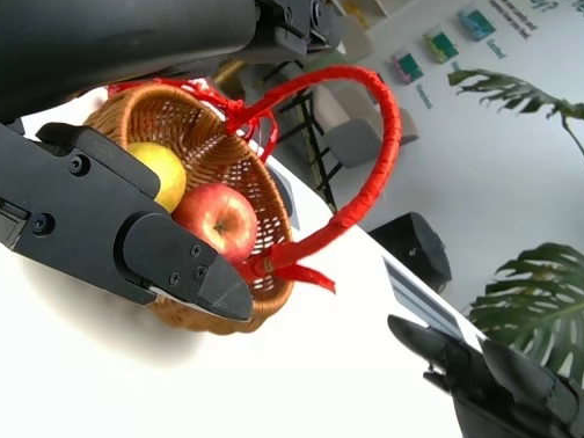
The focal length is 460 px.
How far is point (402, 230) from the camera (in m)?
2.459
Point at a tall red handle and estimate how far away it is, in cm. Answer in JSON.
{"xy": [382, 168], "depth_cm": 22.1}
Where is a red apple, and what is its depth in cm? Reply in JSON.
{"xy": [217, 218], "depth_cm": 33.3}
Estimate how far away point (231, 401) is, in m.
0.347
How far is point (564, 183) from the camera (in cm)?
243.0
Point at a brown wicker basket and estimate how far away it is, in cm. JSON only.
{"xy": [280, 214], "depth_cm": 39.2}
